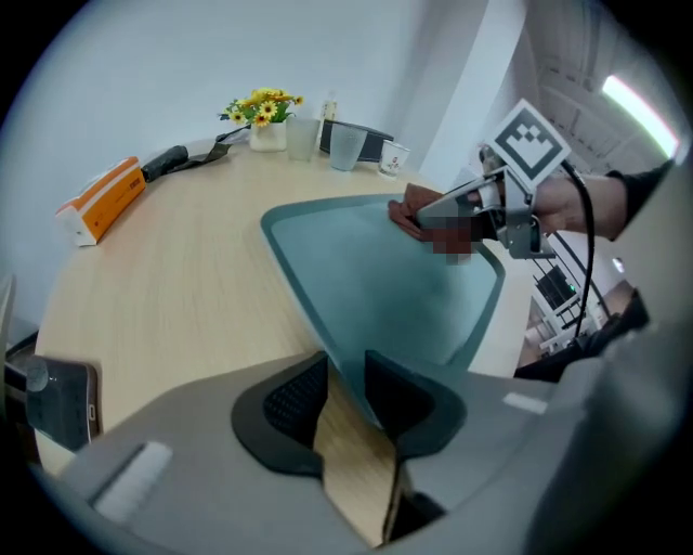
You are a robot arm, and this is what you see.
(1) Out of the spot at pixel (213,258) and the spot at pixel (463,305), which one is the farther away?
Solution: I'd go with the spot at pixel (463,305).
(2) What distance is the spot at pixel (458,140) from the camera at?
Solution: I'd estimate 32.0 inches.
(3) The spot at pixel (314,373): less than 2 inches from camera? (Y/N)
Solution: N
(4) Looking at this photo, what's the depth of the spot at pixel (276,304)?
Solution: It's 4.7 inches away.
